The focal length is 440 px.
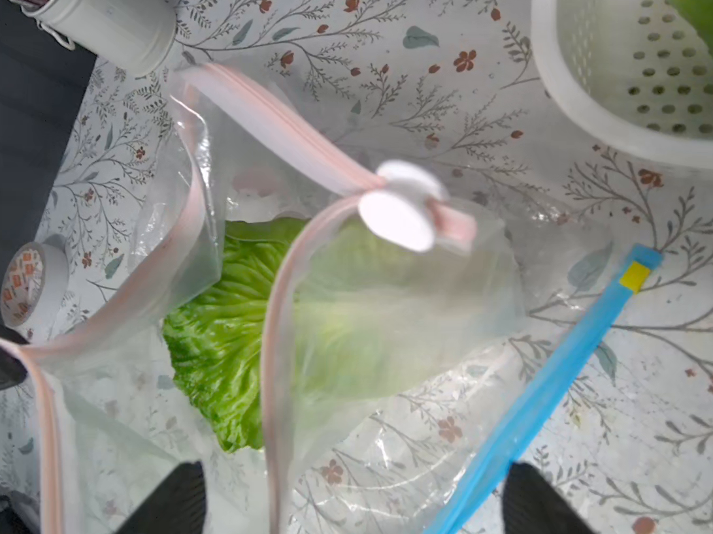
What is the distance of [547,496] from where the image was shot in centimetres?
8.4

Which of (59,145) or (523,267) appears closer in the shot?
(523,267)

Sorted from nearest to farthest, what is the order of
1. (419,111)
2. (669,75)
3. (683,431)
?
(683,431), (669,75), (419,111)

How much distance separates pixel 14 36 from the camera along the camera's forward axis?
1.782 feet

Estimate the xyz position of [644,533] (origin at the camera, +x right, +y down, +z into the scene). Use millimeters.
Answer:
(143, 122, 225)

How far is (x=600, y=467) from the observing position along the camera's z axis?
238 millimetres

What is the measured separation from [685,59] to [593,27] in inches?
2.09

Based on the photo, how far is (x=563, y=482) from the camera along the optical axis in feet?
0.80

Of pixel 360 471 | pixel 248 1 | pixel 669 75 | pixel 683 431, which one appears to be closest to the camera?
pixel 683 431

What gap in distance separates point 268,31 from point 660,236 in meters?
0.37

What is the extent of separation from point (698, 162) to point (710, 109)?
0.332 feet

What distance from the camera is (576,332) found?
24.9 cm

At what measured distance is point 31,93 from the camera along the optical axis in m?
0.57

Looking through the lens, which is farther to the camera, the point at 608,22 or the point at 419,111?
the point at 419,111

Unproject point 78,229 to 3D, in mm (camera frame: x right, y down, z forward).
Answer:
(-323, -42, 511)

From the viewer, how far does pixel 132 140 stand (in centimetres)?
49.3

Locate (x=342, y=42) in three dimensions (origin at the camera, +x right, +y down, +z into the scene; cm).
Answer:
(-1.2, -18.3, 37.2)

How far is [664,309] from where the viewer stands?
0.23 metres

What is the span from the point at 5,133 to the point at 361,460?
0.59m

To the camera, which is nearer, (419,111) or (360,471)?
(360,471)

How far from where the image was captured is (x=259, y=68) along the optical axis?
0.41 meters

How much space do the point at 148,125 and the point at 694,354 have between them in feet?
1.69

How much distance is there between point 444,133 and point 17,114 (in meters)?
0.57
